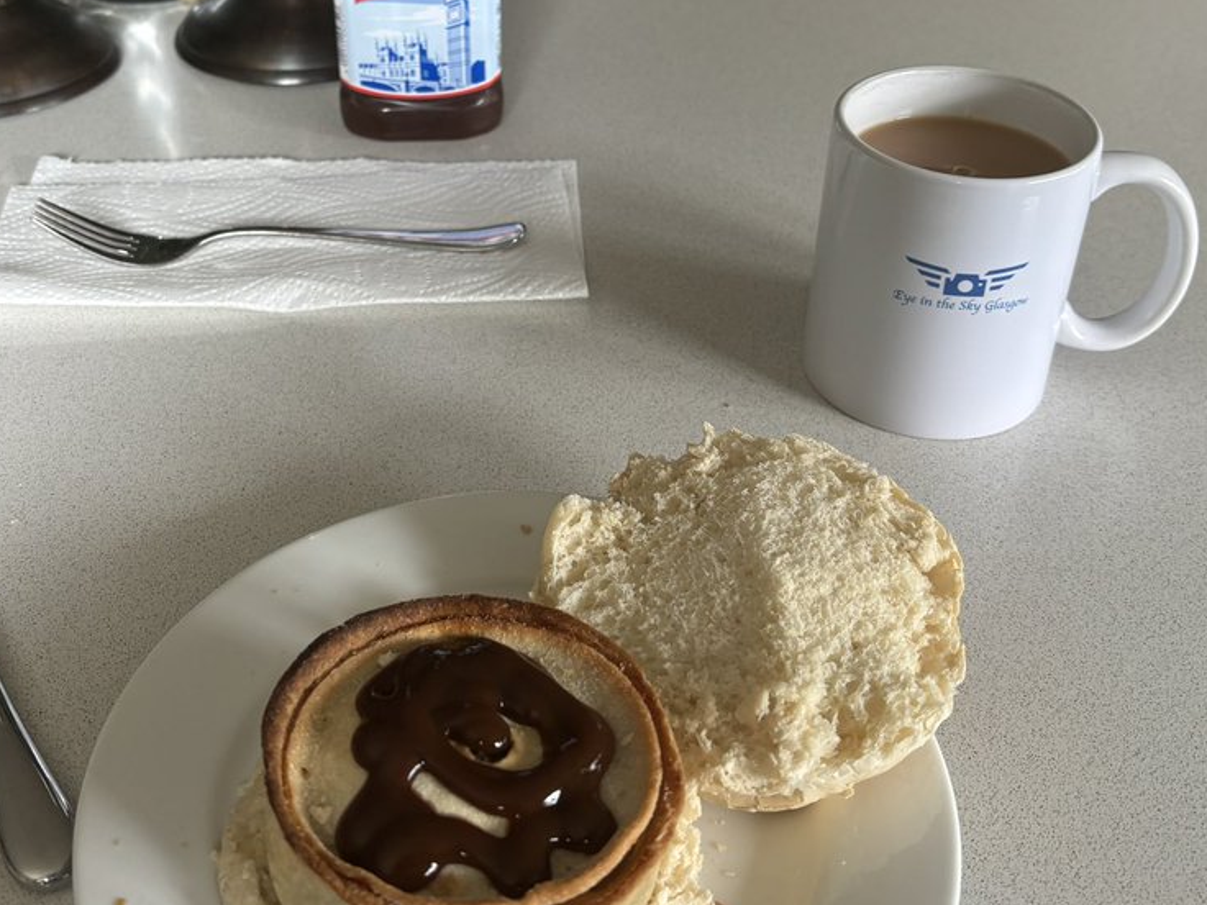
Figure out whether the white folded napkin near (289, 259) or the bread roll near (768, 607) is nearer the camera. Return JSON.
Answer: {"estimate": "bread roll"}
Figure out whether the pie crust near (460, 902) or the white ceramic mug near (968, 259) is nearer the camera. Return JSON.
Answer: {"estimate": "pie crust"}
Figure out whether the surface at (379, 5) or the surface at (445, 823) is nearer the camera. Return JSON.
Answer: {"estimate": "surface at (445, 823)"}
